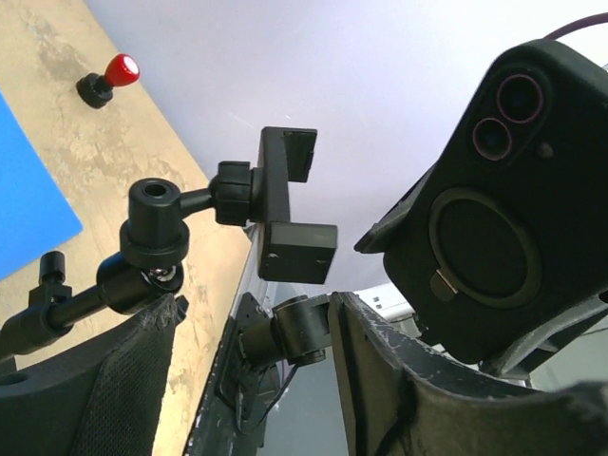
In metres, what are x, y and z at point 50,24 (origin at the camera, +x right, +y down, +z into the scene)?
(-0.325, -0.262, 0.504)

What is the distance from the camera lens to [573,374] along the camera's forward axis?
282.2 cm

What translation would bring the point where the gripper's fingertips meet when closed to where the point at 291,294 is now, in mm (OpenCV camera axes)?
(-12, 111, 702)

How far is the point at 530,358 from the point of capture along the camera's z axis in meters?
0.227

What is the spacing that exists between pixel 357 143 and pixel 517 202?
0.597 m

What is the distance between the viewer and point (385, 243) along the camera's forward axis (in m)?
0.221

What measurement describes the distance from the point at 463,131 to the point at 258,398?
1.698 ft

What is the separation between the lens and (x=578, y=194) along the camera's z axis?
0.135 metres

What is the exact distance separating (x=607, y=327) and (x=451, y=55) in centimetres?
305.9

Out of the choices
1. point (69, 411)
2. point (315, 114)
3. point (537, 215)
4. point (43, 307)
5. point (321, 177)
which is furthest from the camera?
point (321, 177)

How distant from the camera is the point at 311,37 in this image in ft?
2.142

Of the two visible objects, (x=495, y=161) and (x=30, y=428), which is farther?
(x=495, y=161)

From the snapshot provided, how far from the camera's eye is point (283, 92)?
2.292 ft

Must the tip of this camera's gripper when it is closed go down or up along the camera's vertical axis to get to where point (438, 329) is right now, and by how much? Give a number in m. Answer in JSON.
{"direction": "down", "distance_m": 0.027}

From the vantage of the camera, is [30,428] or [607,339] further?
[607,339]

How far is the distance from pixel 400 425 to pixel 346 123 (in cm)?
67.0

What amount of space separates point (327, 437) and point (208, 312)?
35.7 centimetres

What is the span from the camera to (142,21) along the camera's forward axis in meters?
0.654

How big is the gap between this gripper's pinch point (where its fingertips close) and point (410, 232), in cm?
9.9

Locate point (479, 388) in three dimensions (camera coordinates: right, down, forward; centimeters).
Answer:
(3.0, 2.8, 7.2)

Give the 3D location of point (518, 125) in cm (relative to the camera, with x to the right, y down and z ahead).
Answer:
(7.3, -3.5, 14.3)

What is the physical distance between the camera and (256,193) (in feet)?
0.506

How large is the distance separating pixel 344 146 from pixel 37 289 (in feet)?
1.983

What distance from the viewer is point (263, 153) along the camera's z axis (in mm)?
168

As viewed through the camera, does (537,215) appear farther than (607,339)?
No

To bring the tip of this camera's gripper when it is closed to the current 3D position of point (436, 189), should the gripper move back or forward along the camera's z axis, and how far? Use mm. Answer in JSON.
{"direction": "forward", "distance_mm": 41}

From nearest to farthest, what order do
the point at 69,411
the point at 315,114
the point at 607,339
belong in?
the point at 69,411 < the point at 315,114 < the point at 607,339
